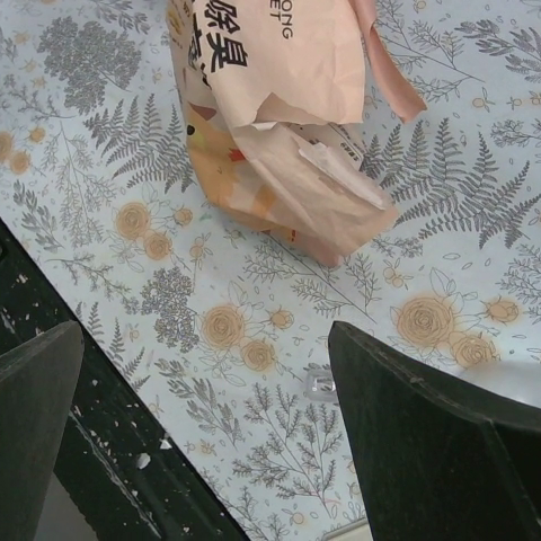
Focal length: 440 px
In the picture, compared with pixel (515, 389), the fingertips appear higher.
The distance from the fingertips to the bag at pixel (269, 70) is 7 inches.
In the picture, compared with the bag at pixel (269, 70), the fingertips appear lower.
